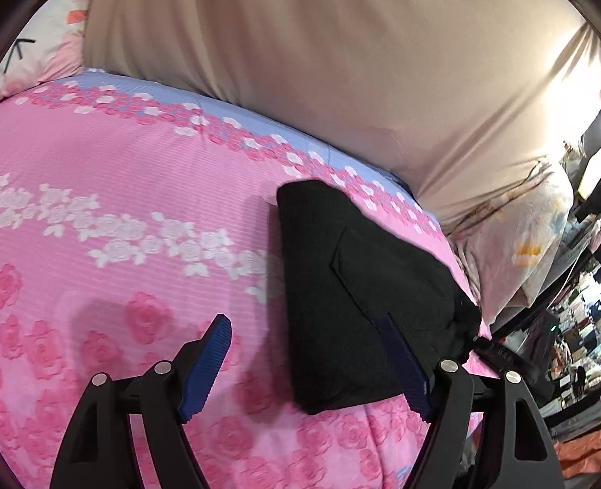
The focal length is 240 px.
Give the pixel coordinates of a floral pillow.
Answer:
(522, 243)

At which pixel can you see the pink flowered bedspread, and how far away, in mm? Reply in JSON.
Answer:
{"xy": [128, 227], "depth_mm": 185}

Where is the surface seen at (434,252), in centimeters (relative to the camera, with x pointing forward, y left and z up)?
(57.5, -35.7, -1.7)

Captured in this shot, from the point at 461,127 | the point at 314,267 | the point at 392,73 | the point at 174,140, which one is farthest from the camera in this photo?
the point at 461,127

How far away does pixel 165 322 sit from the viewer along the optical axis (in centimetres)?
15.9

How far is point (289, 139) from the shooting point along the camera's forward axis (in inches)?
19.59

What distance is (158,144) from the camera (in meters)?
0.274

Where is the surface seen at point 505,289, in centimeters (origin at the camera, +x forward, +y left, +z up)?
(59.0, -69.8, -14.2)

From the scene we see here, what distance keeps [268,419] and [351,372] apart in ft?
0.248

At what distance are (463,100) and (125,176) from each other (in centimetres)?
69.1

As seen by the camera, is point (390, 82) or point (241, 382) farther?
point (390, 82)

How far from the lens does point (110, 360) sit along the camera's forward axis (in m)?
0.115

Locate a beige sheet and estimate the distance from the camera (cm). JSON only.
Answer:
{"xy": [345, 77], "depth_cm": 39.6}

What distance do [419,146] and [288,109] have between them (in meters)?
0.359

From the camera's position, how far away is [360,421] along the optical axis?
0.593ft

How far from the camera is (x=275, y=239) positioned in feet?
0.937

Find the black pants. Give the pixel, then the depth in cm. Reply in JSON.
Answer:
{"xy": [357, 290], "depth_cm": 20.7}

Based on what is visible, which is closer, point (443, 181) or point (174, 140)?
point (174, 140)

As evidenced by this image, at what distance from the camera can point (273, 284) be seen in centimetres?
24.2

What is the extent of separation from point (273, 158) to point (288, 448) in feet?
1.362

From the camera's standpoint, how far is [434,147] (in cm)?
56.1
